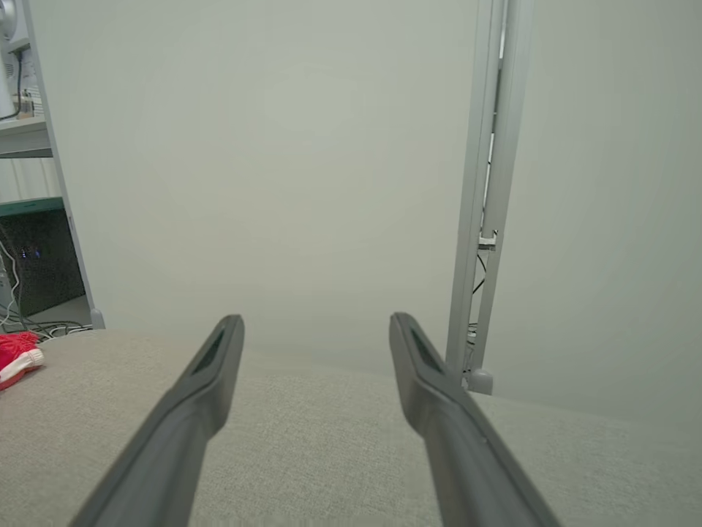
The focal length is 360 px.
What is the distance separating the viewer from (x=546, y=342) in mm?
620

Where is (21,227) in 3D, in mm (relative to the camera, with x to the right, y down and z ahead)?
(-1215, -140, 1208)

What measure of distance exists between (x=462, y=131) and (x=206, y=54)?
484 millimetres

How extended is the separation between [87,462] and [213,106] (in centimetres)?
63.7

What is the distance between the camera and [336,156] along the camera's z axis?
2.130 ft

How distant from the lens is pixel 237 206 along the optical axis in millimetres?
727

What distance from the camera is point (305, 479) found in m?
0.255

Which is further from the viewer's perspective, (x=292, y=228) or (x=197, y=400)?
(x=292, y=228)

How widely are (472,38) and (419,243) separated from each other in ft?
1.002

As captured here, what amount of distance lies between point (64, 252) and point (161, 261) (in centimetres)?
96.7

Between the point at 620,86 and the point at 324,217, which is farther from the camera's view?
the point at 324,217

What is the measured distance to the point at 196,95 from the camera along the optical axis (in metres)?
0.697

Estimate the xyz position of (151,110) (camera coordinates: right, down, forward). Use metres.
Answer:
(-0.413, -0.317, 0.731)

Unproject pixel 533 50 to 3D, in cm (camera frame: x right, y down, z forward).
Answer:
(25.3, -29.6, 54.8)

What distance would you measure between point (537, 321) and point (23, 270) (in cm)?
164.2

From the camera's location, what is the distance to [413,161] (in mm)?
617

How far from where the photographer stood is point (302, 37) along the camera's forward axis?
622mm

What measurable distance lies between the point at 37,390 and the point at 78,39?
0.767 meters

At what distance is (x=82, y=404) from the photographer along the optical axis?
13.09 inches

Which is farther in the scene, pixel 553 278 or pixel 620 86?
pixel 553 278

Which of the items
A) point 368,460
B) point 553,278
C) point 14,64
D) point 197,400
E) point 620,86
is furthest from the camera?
point 14,64

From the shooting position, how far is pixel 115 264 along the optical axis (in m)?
0.863

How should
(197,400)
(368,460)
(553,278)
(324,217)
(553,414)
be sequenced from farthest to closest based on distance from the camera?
(324,217) > (553,278) > (553,414) > (368,460) > (197,400)
